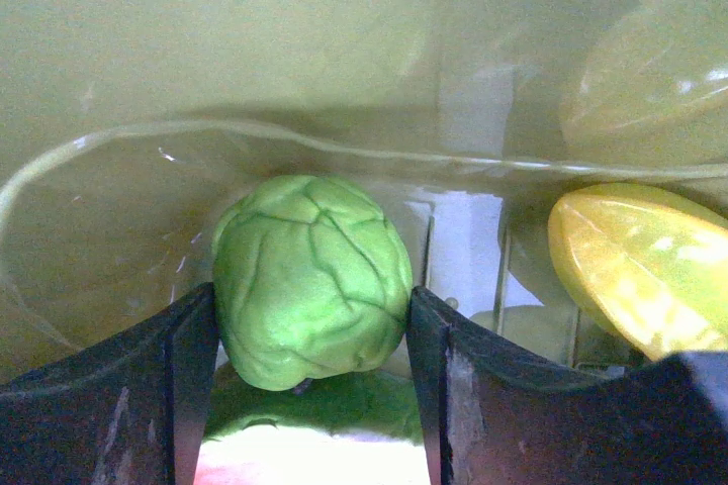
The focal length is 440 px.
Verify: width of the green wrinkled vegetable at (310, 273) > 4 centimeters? yes
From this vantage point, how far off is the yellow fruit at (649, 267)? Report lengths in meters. 0.139 meters
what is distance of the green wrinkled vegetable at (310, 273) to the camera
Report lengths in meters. 0.117 meters
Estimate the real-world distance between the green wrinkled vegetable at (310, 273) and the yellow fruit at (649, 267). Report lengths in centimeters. 10.9 centimeters
